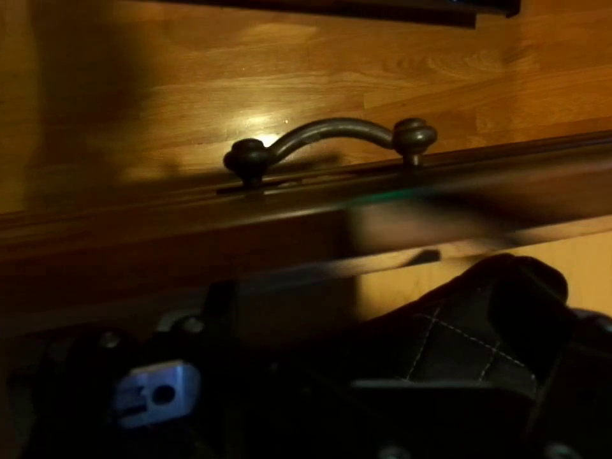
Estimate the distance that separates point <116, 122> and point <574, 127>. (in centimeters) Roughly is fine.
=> 86 centimeters or so.
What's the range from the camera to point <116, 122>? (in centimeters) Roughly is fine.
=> Looks like 75 centimeters.
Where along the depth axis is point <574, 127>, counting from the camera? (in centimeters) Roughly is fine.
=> Roughly 96 centimeters from the viewpoint.
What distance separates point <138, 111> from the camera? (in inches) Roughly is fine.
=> Depth: 30 inches.
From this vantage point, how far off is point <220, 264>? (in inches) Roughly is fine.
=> That's 6 inches.
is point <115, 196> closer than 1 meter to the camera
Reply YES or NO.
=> YES
